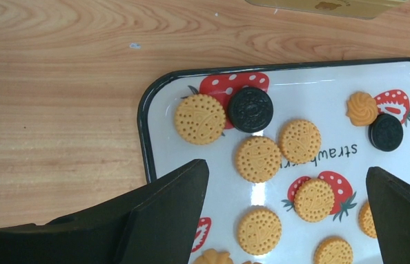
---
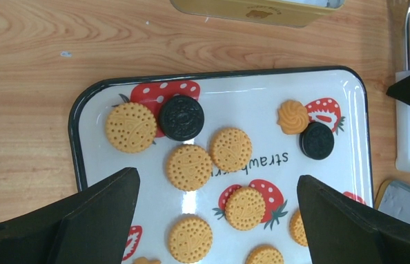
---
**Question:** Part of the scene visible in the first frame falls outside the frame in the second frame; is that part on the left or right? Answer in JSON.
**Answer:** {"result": "left"}

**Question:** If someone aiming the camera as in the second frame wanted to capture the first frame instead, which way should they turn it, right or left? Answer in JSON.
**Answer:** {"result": "left"}

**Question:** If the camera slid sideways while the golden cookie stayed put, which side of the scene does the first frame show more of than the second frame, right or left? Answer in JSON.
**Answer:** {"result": "left"}

